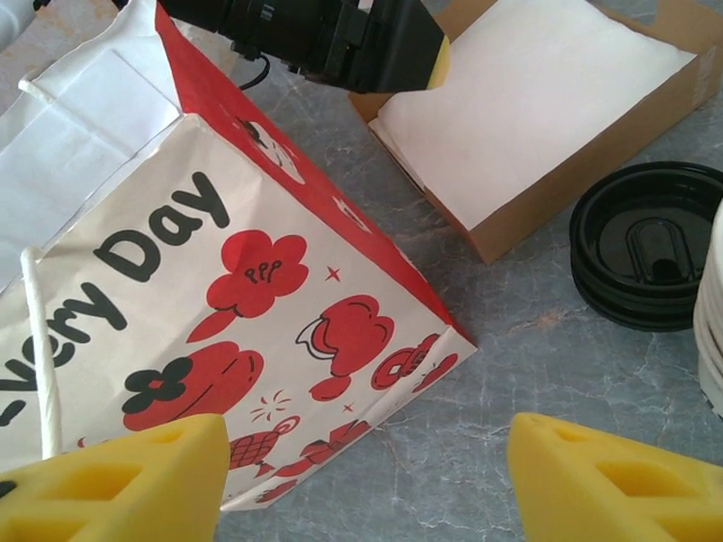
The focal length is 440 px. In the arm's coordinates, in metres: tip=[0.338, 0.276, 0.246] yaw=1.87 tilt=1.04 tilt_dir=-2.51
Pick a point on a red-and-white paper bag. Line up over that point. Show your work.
Red-and-white paper bag: pixel (227, 294)
Where the gripper would land: (543, 481)
Gap right in the image: about -0.066 m
Gap up in the image: about 0.054 m
Image right, in the arm's axes = (cos(yaw), sin(yaw)) = (cos(1.87), sin(1.87)) = (-0.295, 0.956)
Image up, in the arm's axes = (-sin(yaw), cos(yaw)) = (-0.956, -0.295)
Move = gap right * image right + gap up * image up = -0.066 * (-0.295, 0.956) + 0.054 * (-0.956, -0.295) = (-0.032, -0.079) m
Target = tip + move = (0.338, 0.276) + (-0.032, -0.079) = (0.306, 0.197) m
Distance to move = sqrt((-0.032)^2 + (-0.079)^2) = 0.085 m
Lined up to begin with (within 0.02 m)? 0.085 >= 0.02, so no
